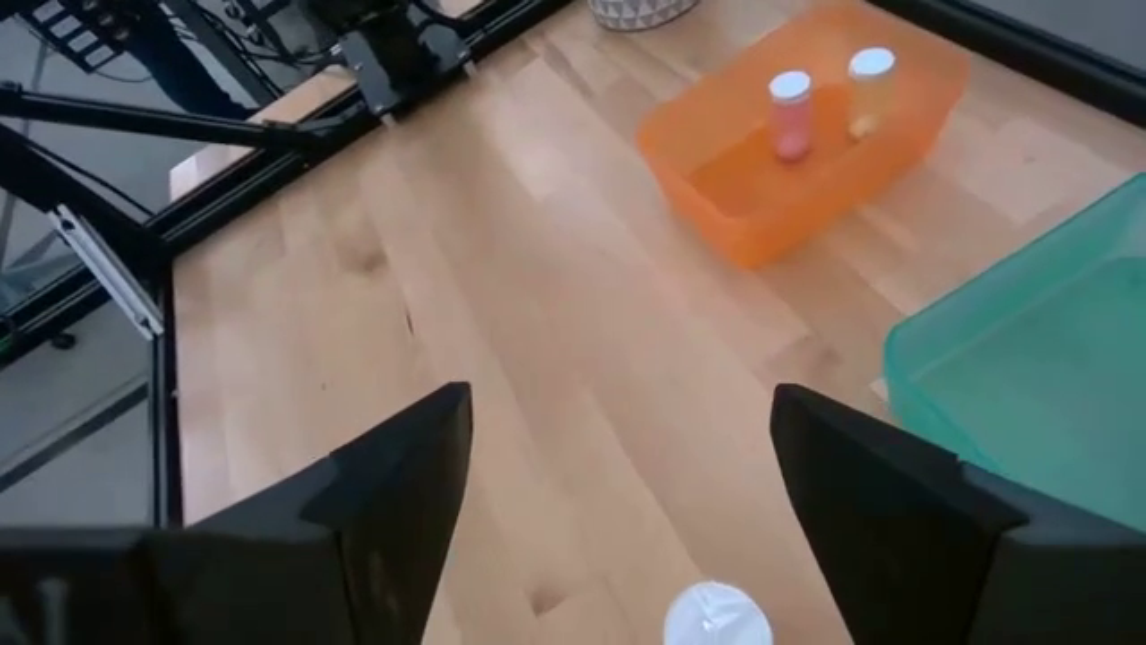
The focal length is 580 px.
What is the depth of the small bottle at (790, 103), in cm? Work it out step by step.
Physical span: about 6.4 cm
Edges: (789, 72), (793, 160)
Span in pixels = sqrt((793 - 789)^2 + (160 - 72)^2) = 88 px
Depth = focal length * physical span / span in pixels = 580 * 6.4 / 88 = 42.2 cm
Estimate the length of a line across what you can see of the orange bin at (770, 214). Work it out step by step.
Physical span: about 14.4 cm
Edges: (759, 42), (866, 201)
Span in pixels = sqrt((866 - 759)^2 + (201 - 42)^2) = 192 px
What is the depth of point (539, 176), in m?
0.538
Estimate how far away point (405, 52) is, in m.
0.640
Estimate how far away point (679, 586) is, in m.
0.321
